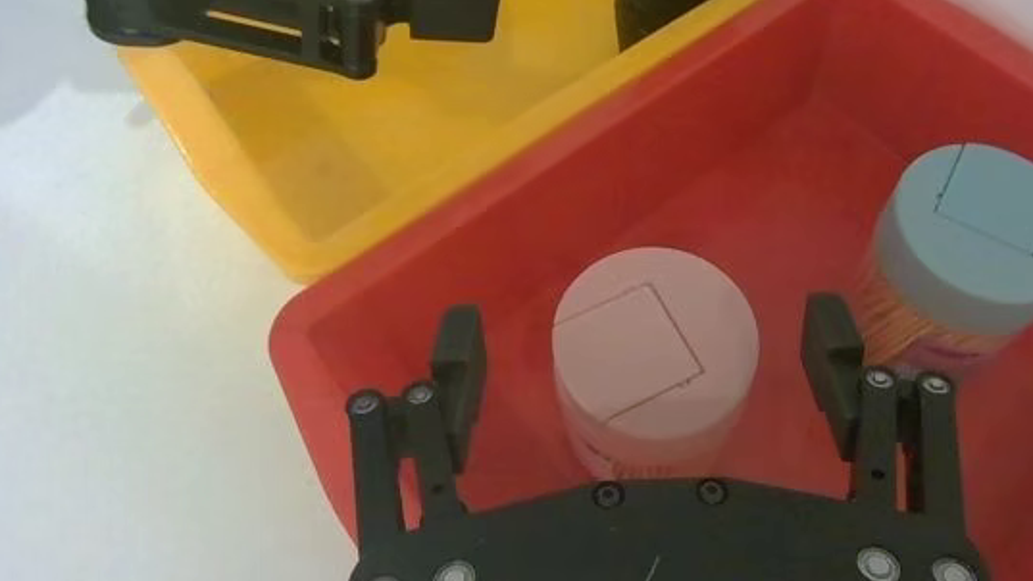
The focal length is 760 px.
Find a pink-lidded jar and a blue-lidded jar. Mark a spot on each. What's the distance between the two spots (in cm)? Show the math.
Pink-lidded jar: pixel (653, 356), depth ≈ 17.7 cm
Blue-lidded jar: pixel (980, 249), depth ≈ 19.2 cm
Difference across the image ≈ 8.8 cm
Depth difference = 19.2 - 17.7 = 1.5 cm
Total distance = sqrt(difference across the image^2 + depth difference^2) = sqrt(8.8^2 + 1.5^2) = 8.9 cm
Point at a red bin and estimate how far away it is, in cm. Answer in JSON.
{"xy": [381, 299], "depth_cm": 21.1}
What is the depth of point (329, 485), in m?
0.174
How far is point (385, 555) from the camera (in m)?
0.107
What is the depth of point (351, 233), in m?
0.215
